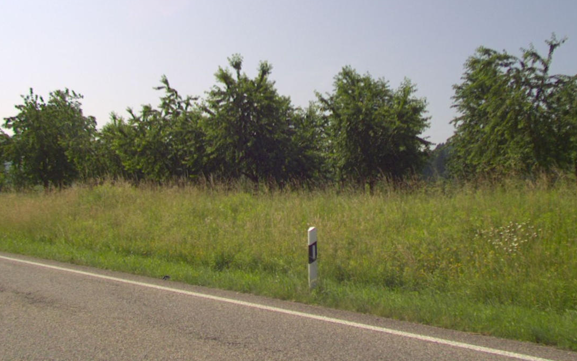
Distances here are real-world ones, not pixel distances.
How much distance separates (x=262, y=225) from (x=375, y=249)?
117 inches

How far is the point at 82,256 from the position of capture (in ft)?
37.1

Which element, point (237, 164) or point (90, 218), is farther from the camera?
point (237, 164)

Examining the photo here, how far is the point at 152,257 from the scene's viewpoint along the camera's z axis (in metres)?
11.2

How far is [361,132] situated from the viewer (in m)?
23.5

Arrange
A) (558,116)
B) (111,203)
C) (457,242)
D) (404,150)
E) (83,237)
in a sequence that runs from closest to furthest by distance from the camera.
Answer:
(457,242) → (83,237) → (111,203) → (558,116) → (404,150)

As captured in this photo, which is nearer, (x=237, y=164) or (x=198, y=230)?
(x=198, y=230)

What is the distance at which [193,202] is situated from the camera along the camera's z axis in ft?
47.5

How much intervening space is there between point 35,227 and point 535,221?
14046 millimetres

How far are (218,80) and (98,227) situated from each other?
1164cm

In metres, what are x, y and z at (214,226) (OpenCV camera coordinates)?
(-1.79, 1.06, 12.69)

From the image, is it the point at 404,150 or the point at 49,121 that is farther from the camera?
the point at 49,121

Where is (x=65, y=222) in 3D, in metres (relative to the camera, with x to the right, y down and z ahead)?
(-7.11, 1.29, 16.69)

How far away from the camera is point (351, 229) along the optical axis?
405 inches

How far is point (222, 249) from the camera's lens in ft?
35.6

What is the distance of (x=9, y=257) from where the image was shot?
11.6 metres

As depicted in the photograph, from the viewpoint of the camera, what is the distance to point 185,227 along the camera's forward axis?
13593mm

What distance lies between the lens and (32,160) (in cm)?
3680

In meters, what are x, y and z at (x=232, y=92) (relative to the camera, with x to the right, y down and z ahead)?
(-2.68, -4.09, 25.37)

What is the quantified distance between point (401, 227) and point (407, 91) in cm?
1282

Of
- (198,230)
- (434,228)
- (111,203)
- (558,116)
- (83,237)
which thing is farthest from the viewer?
(558,116)

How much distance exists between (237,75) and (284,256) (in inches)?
693

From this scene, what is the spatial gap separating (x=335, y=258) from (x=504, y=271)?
8.46ft
